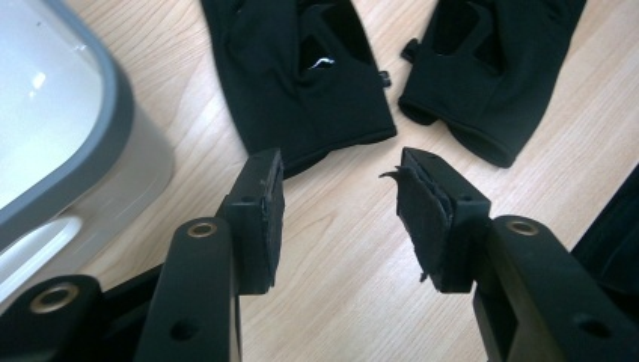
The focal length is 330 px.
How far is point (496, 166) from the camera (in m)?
0.217
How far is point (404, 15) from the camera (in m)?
0.235
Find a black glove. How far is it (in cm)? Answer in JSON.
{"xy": [487, 58], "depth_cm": 22.0}
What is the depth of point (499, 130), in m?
0.206
